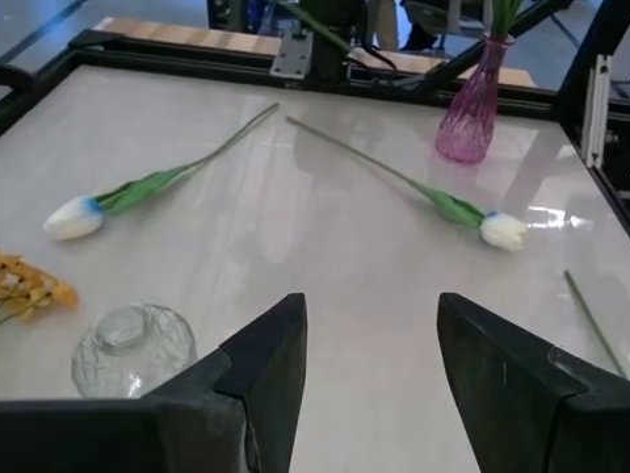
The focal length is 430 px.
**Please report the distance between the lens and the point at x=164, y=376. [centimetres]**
Roughly 22.7 centimetres from the viewpoint.

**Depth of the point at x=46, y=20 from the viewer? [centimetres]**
258.6 centimetres.

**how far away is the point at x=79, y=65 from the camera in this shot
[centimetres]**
That's 62.7 centimetres.

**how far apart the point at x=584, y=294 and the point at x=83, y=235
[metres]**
About 0.485 metres.

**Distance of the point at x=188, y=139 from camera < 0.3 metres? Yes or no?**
no

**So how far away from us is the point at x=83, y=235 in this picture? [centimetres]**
The depth is 40.3 centimetres.

